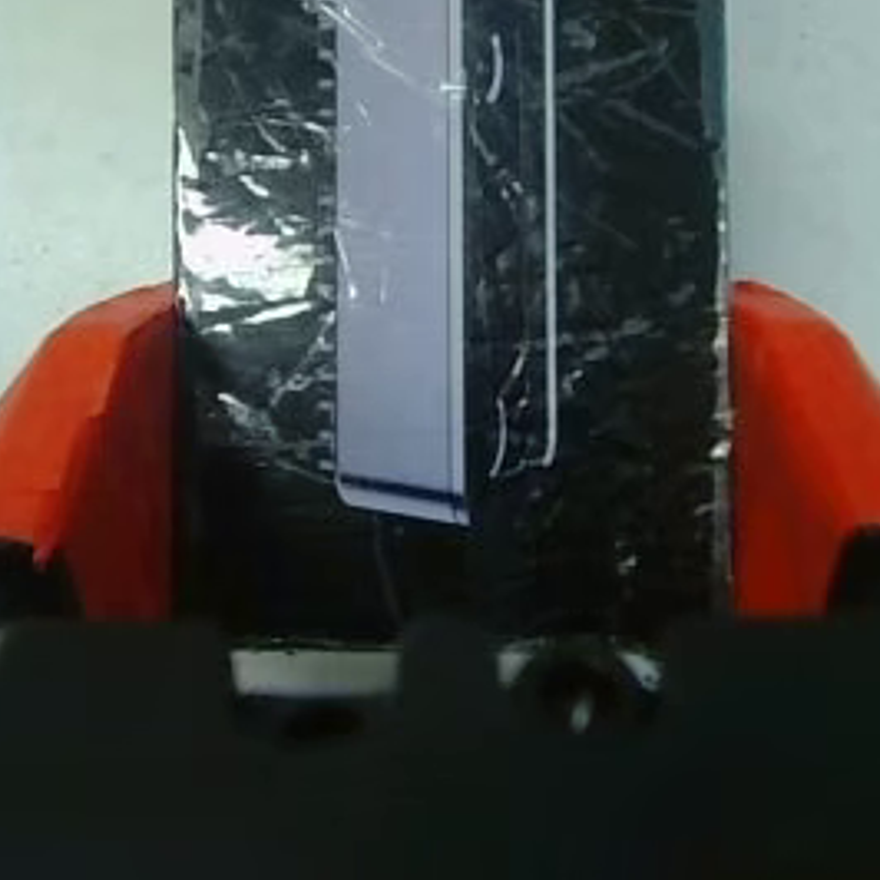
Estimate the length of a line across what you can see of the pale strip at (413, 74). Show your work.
True size ≈ 1.4 cm
Opposite edges: (337, 74), (466, 74)
Apparent size = 466 − 337 = 129 px
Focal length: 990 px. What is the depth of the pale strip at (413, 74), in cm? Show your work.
Depth = focal length × true size / apparent size = 990 × 1.4 / 129 = 10.7 cm
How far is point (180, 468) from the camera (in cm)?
11.1
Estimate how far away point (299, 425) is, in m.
0.110
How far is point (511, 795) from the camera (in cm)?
5.1
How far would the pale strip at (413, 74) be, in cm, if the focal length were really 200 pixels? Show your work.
Depth = focal length × true size / apparent size = 200 × 1.4 / 129 = 2.2 cm
